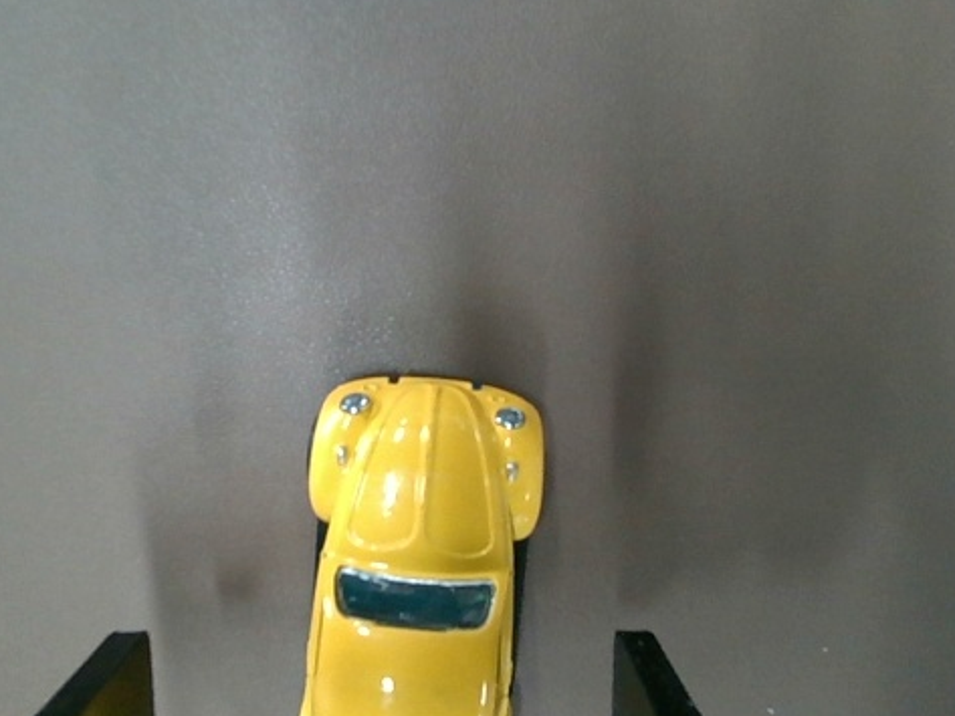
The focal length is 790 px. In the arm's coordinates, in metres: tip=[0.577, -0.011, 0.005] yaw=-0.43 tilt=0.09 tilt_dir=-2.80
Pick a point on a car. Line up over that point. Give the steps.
Car: at (425, 466)
Going straight down, the gripper lands at: (385, 649)
Offset right in the image: about 0.011 m
Offset up in the image: about 0.043 m
Image right, in the arm's axes = (cos(yaw), sin(yaw)) = (cos(-0.43), sin(-0.43)) = (0.909, -0.417)
Image up, in the arm's axes = (-sin(yaw), cos(yaw)) = (0.417, 0.909)
Move = offset right * image right + offset up * image up = 0.011 * (0.909, -0.417) + 0.043 * (0.417, 0.909) = (0.028, 0.034) m
Target = tip + move = (0.577, -0.011) + (0.028, 0.034) = (0.605, 0.023) m
Length of the move = sqrt(0.028^2 + 0.034^2) = 0.044 m
Lined up before the move (within 0.02 m)? 0.044 >= 0.02, so no
